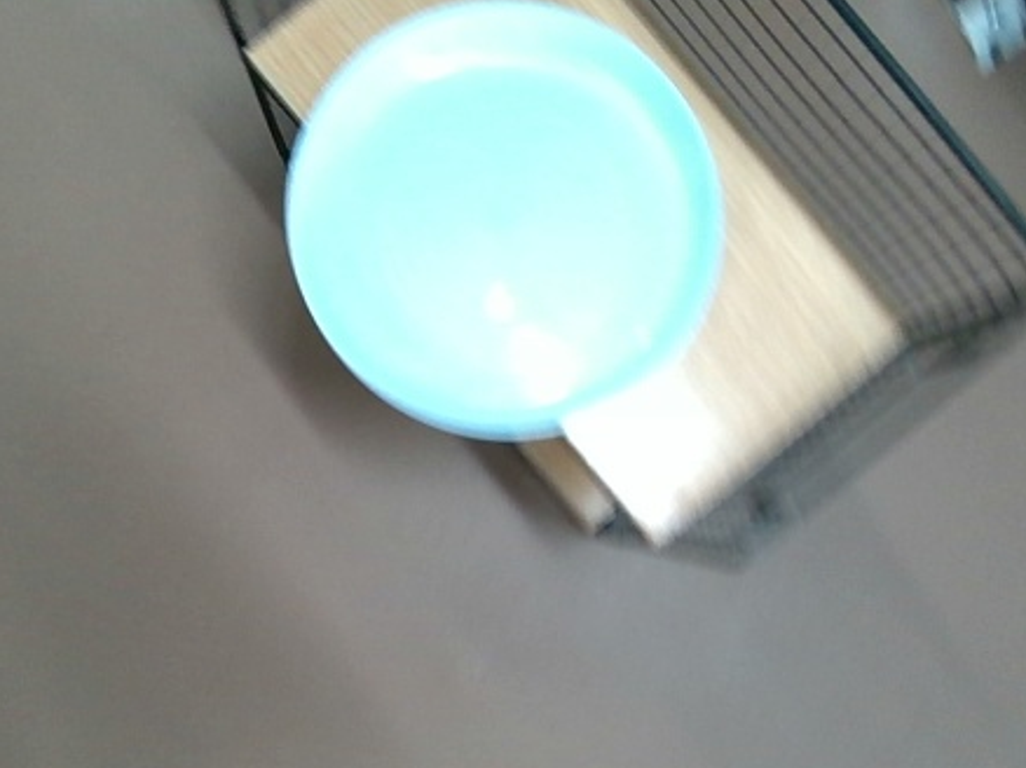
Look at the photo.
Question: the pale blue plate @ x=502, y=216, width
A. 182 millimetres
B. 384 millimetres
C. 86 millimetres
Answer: A

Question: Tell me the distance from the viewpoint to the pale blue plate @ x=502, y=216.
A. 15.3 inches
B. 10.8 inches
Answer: A

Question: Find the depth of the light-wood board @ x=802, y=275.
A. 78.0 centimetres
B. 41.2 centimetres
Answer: B

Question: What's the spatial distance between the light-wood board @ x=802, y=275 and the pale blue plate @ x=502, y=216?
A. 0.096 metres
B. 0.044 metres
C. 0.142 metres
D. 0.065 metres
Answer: C

